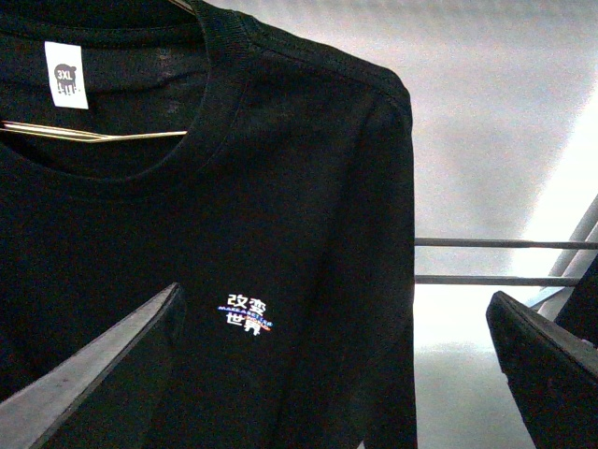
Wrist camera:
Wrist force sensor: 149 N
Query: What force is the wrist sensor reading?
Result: 149 N
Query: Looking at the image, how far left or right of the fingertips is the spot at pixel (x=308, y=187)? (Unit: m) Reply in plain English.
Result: Relative to the jaws, the side-to-side position of the spot at pixel (x=308, y=187) is 0.002 metres left.
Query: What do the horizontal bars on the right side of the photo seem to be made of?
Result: Metal
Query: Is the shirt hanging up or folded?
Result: The shirt is hanging up.
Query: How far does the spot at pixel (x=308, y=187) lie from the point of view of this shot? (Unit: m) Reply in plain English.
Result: The spot at pixel (x=308, y=187) has a depth from the camera of 0.242 metres.
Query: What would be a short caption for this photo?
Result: Black shirt hanging near a metal rack
